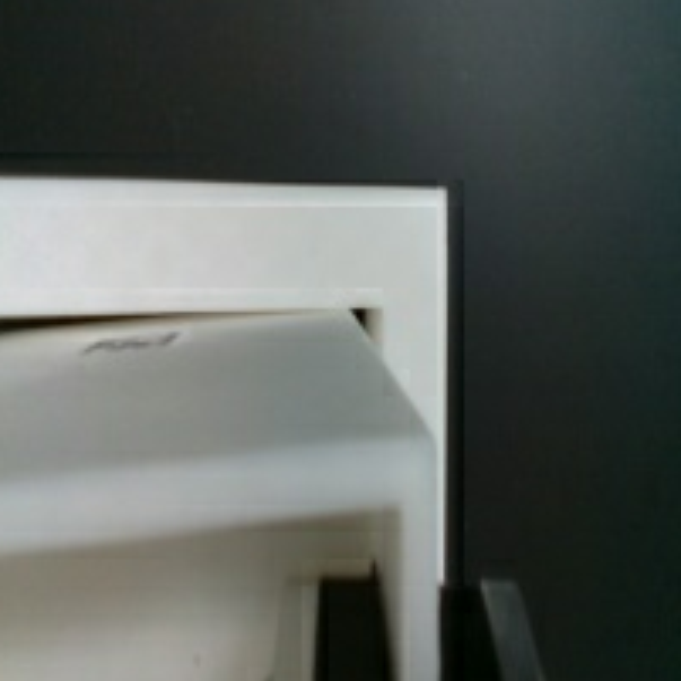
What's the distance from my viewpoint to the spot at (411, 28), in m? About 0.186 metres.
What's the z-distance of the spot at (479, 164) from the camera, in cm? About 19.3 centimetres.
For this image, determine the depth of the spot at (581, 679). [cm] About 21.0 centimetres.
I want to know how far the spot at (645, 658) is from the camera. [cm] About 21.5 centimetres.
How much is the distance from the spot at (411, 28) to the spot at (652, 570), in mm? About 155 millimetres.
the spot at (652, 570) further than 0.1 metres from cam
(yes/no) Yes.
